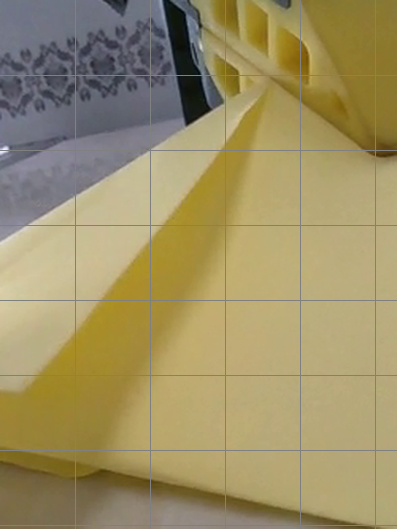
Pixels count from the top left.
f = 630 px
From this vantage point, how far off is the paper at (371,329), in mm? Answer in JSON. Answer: {"estimate_mm": 119}
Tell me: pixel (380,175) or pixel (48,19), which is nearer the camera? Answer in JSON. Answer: {"estimate": "pixel (380,175)"}
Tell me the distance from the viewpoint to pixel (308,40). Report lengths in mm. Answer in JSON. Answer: {"estimate_mm": 131}
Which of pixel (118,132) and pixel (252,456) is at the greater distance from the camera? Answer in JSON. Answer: {"estimate": "pixel (118,132)"}
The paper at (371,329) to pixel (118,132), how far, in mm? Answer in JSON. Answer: {"estimate_mm": 624}
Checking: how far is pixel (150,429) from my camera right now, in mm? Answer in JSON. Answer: {"estimate_mm": 105}
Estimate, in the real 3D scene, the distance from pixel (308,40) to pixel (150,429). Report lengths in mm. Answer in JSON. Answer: {"estimate_mm": 82}
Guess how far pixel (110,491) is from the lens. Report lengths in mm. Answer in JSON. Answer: {"estimate_mm": 97}
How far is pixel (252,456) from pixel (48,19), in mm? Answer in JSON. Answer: {"estimate_mm": 734}
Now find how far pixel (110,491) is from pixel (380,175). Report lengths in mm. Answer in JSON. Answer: {"estimate_mm": 91}
